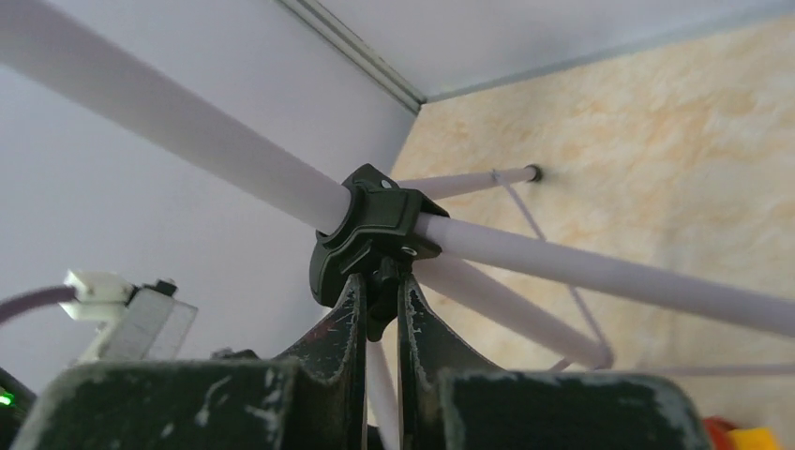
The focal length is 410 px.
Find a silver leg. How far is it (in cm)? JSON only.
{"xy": [445, 274], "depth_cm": 16.2}
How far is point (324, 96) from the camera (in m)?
0.672
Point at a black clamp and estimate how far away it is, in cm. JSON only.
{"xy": [373, 247], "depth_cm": 13.7}
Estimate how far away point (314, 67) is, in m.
0.656
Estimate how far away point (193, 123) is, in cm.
11.3
